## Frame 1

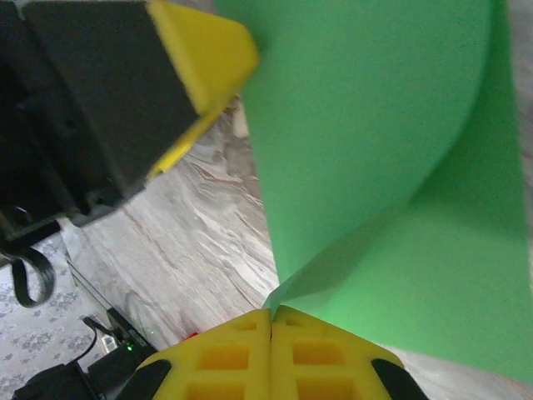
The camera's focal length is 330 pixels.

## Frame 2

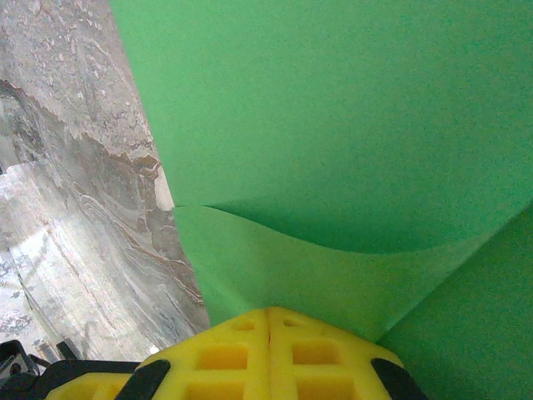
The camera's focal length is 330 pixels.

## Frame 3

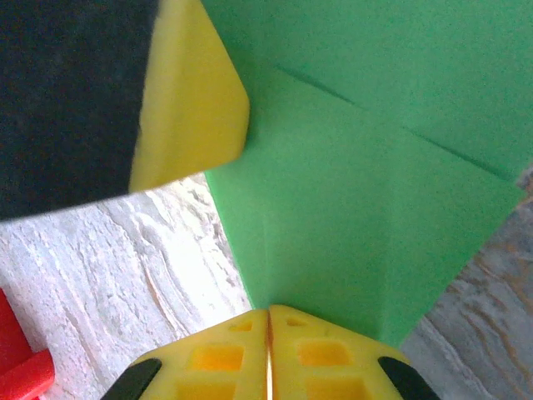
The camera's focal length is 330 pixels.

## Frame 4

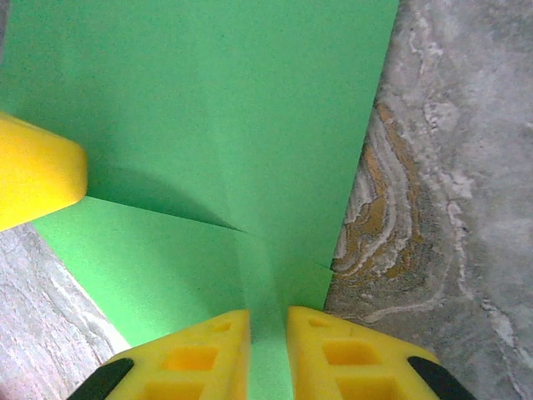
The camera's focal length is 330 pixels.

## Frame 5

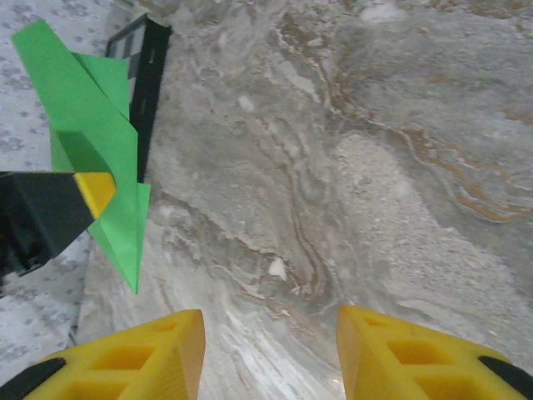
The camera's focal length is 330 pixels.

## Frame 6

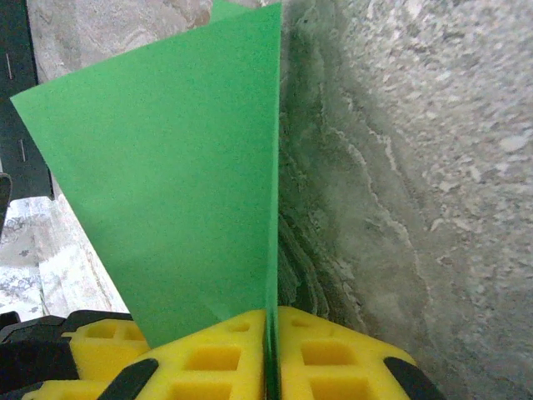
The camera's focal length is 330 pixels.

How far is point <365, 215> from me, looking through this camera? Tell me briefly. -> 3.2 in from the camera.
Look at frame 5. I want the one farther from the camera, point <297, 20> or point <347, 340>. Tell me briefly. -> Point <297, 20>, it's more distant.
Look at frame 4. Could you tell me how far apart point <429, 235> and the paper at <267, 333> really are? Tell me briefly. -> About 2.1 in apart.
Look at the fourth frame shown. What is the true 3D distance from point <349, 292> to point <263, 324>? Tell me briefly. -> My estimate is 1.1 in.
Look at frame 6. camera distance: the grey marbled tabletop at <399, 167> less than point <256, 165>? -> yes
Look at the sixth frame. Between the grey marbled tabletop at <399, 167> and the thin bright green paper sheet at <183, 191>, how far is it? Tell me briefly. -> roughly 2.5 in
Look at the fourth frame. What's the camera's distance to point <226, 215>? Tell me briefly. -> About 3.7 in from the camera.
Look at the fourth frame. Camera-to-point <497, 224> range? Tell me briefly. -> The depth is 2.7 in.
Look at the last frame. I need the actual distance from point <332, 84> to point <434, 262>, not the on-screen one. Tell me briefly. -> approx 1.9 in
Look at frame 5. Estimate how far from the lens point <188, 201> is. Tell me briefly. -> Looks like 16.2 in.
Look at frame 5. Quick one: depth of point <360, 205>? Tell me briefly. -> 9.4 in or so.
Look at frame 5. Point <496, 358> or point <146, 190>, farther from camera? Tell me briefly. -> Looks like point <146, 190>.
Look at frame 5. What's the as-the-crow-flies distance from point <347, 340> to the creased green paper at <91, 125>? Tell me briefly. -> roughly 9.8 in
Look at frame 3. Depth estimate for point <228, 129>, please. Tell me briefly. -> That's 2.9 in.
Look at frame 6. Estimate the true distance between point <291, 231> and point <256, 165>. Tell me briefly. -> ~0.9 in
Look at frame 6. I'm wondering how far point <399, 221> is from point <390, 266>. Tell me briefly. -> ~0.5 in
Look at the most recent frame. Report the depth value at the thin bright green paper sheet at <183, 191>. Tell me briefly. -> Maybe 4.1 in.
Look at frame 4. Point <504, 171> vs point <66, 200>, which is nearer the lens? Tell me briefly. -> Point <504, 171> is closest.
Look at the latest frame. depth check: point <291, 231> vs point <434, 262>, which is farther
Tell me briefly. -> Point <291, 231>, by depth.
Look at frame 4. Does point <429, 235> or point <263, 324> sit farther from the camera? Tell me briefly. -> The farther one is point <263, 324>.
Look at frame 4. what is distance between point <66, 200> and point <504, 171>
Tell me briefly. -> Roughly 4.2 in in a straight line.
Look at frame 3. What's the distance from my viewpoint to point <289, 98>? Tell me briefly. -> 3.1 in or so.
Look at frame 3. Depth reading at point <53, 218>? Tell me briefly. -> Somewhere near 5.2 in.
